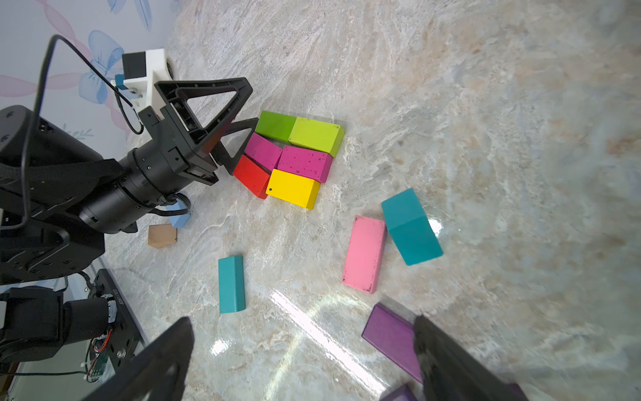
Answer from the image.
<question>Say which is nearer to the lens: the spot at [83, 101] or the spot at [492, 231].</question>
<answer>the spot at [492, 231]</answer>
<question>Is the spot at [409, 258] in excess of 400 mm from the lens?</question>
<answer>no</answer>
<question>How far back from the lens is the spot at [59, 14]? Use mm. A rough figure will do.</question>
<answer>433 mm</answer>
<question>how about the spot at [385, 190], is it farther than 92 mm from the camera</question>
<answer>yes</answer>
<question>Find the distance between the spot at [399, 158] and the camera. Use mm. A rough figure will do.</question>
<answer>215 mm</answer>
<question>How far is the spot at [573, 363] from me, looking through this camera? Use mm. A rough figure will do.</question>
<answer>140 mm</answer>
